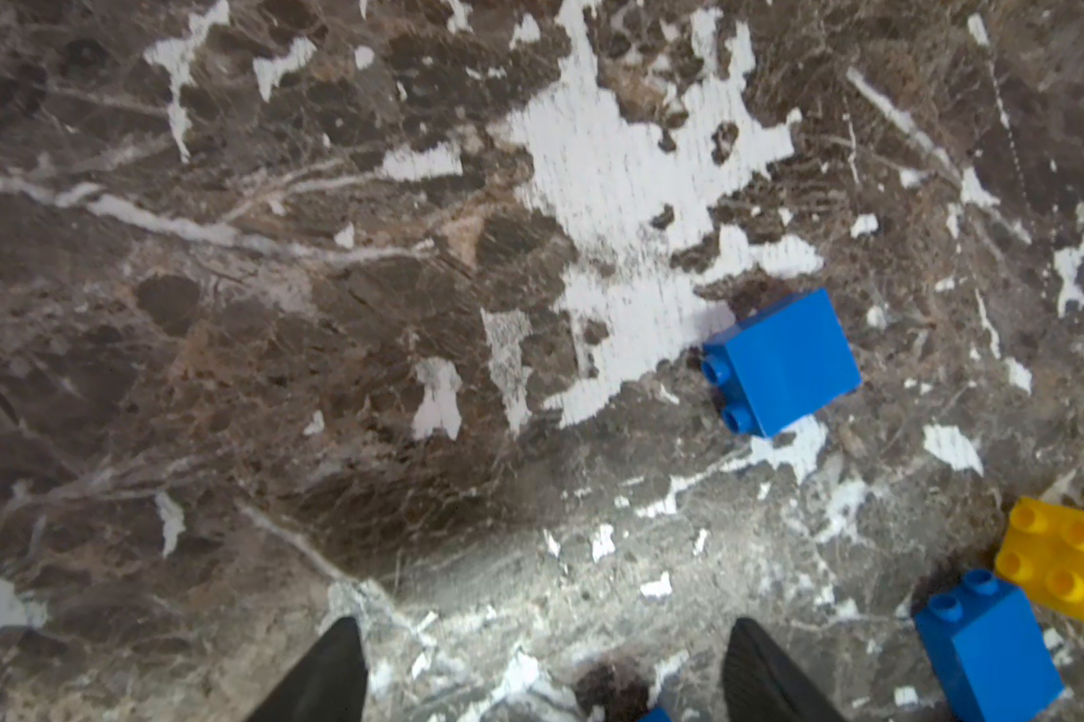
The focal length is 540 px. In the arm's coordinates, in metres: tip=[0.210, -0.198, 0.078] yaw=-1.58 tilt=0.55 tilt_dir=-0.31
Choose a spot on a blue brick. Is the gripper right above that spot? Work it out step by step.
Blue brick: pixel (780, 366)
Going straight down, the gripper lands at: (493, 532)
Gap right in the picture: about 0.087 m
Gap up in the picture: about 0.048 m
Picture right, in the arm's axes = (cos(yaw), sin(yaw)) = (cos(-1.58), sin(-1.58)) = (-0.009, -1.000)
Picture up, in the arm's axes = (-sin(yaw), cos(yaw)) = (1.000, -0.009)
Move = gap right * picture right + gap up * picture up = 0.087 * (-0.009, -1.000) + 0.048 * (1.000, -0.009) = (0.047, -0.087) m
New position = tip + move = (0.210, -0.198) + (0.047, -0.087) = (0.257, -0.285) m
Distance to move = sqrt(0.047^2 + (-0.087)^2) = 0.099 m
Lined up (within 0.02 m)? 0.099 >= 0.02, so no
